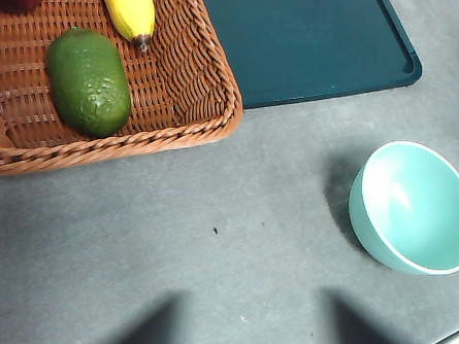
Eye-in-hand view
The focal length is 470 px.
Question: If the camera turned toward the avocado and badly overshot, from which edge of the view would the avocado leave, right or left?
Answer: right

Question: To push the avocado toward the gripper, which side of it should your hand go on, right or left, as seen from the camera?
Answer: left

